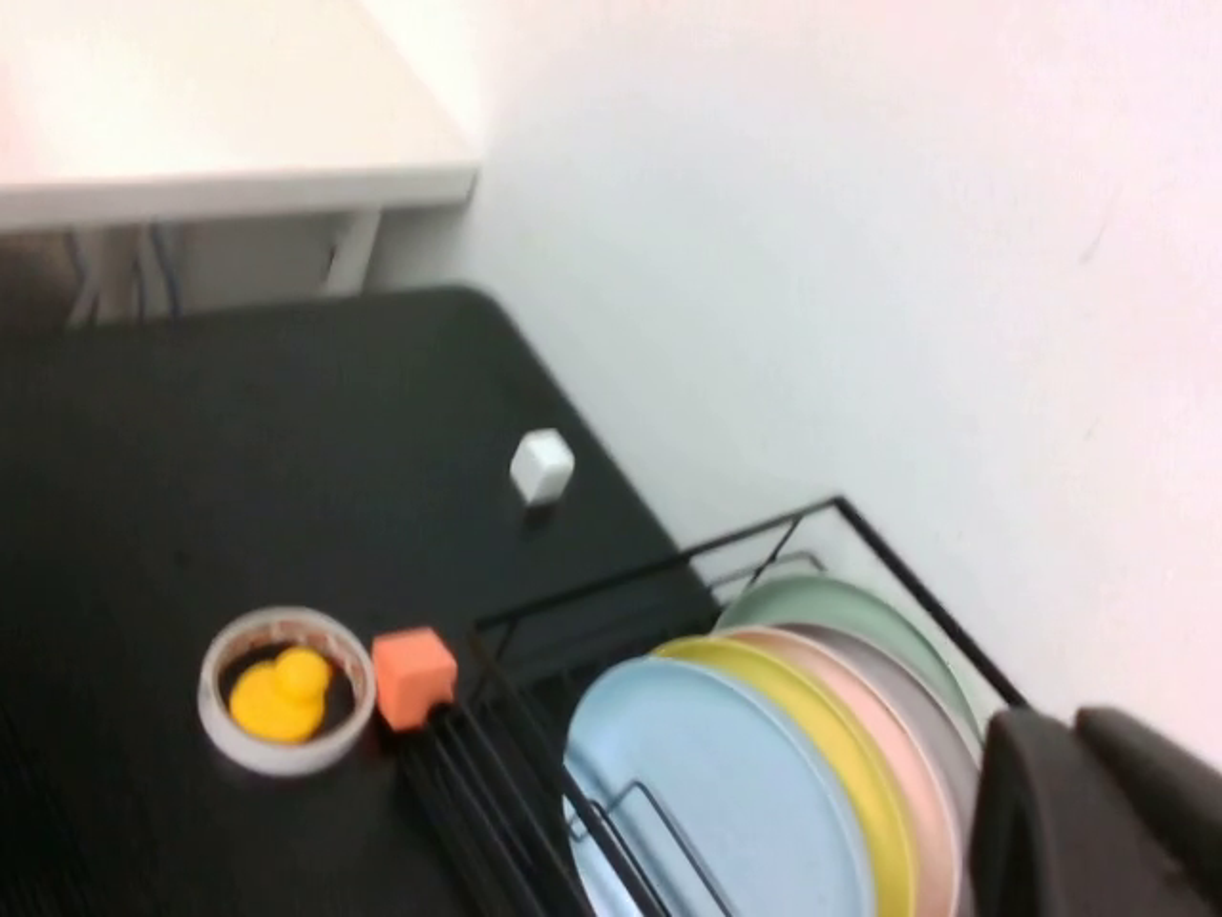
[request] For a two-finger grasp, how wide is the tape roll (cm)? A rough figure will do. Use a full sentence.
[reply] The width across the tape roll works out to 9 cm.
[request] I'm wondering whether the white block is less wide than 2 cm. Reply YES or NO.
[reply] NO
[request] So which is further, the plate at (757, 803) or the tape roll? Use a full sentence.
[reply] Between the plate at (757, 803) and the tape roll, the object deeper in the scene is the tape roll.
